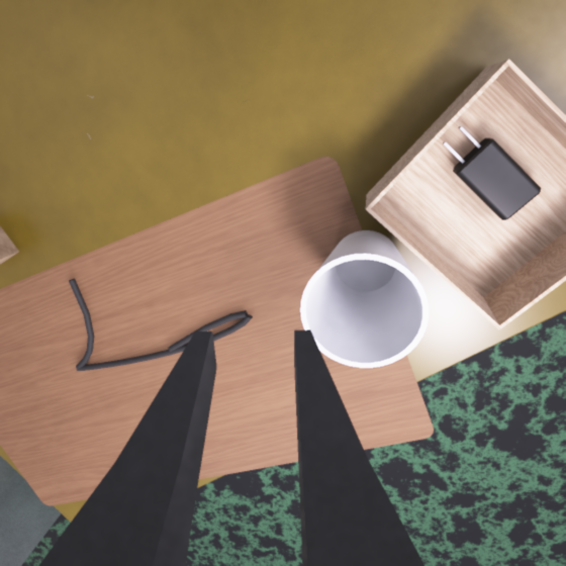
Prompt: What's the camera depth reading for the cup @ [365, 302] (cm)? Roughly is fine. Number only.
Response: 33

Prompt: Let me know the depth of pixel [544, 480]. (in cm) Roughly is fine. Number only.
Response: 119

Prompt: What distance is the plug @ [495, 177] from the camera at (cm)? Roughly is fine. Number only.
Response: 27

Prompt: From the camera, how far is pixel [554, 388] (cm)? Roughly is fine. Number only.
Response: 108

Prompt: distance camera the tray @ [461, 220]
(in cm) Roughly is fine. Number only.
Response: 31

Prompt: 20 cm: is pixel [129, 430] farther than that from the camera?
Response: Yes

